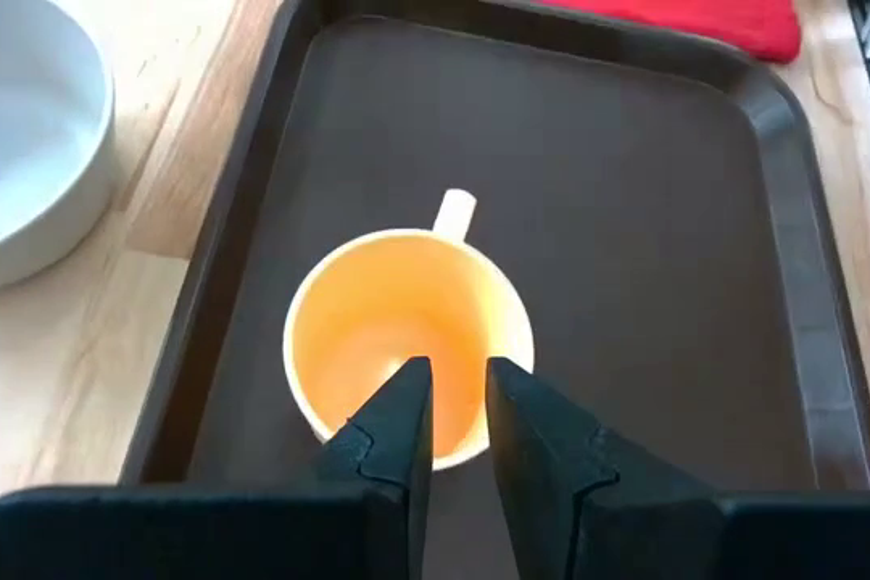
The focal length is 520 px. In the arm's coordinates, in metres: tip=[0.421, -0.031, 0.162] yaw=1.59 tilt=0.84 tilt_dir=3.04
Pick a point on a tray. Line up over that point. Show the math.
Tray: at (619, 136)
Where the gripper would land: (399, 485)
Error right in the picture ≈ 0.143 m
Error up in the picture ≈ 0.221 m
Picture right, in the arm's axes = (cos(yaw), sin(yaw)) = (cos(1.59), sin(1.59)) = (-0.019, 1.000)
Picture up, in the arm's axes = (-sin(yaw), cos(yaw)) = (-1.000, -0.019)
Move = error right · picture right + error up · picture up = 0.143 · (-0.019, 1.000) + 0.221 · (-1.000, -0.019) = (-0.224, 0.139) m
Goal = tip + move = (0.421, -0.031) + (-0.224, 0.139) = (0.197, 0.108) m
Length of the move = √((-0.224)² + 0.139²) = 0.264 m
Lined up already (within 0.02 m)? 0.264 ≥ 0.02, so no
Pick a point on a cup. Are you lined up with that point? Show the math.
Cup: at (405, 297)
Where the gripper would land: (399, 485)
Error right in the picture ≈ -0.004 m
Error up in the picture ≈ 0.076 m
Picture right, in the arm's axes = (cos(yaw), sin(yaw)) = (cos(1.59), sin(1.59)) = (-0.019, 1.000)
Picture up, in the arm's axes = (-sin(yaw), cos(yaw)) = (-1.000, -0.019)
Move = error right · picture right + error up · picture up = -0.004 · (-0.019, 1.000) + 0.076 · (-1.000, -0.019) = (-0.076, -0.005) m
Goal = tip + move = (0.421, -0.031) + (-0.076, -0.005) = (0.345, -0.036) m
Length of the move = √((-0.076)² + (-0.005)²) = 0.076 m
Lined up (within 0.02 m)? 0.076 ≥ 0.02, so no
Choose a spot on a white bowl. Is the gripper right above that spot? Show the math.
White bowl: at (4, 71)
Where the gripper would land: (399, 485)
Error right in the picture ≈ -0.226 m
Error up in the picture ≈ 0.207 m
Picture right, in the arm's axes = (cos(yaw), sin(yaw)) = (cos(1.59), sin(1.59)) = (-0.019, 1.000)
Picture up, in the arm's axes = (-sin(yaw), cos(yaw)) = (-1.000, -0.019)
Move = error right · picture right + error up · picture up = -0.226 · (-0.019, 1.000) + 0.207 · (-1.000, -0.019) = (-0.203, -0.230) m
Goal = tip + move = (0.421, -0.031) + (-0.203, -0.230) = (0.218, -0.261) m
Length of the move = √((-0.203)² + (-0.230)²) = 0.307 m
Lined up (within 0.02 m)? 0.307 ≥ 0.02, so no
